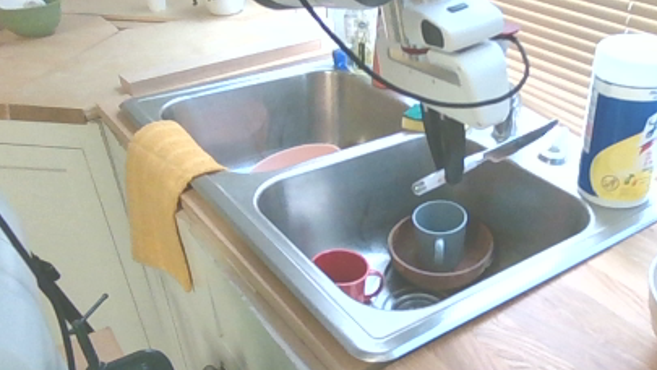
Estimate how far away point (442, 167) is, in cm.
74.0
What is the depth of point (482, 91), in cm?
59.6
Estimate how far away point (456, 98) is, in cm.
62.7
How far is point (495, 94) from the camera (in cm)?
60.4
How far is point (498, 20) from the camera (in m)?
0.587
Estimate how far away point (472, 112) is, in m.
0.610
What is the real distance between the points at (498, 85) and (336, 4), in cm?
16.6
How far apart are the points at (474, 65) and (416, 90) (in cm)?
11.9
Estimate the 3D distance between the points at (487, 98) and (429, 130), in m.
0.133
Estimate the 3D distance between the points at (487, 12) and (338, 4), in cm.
14.3
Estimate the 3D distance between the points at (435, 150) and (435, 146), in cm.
0.5
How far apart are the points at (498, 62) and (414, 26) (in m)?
0.086
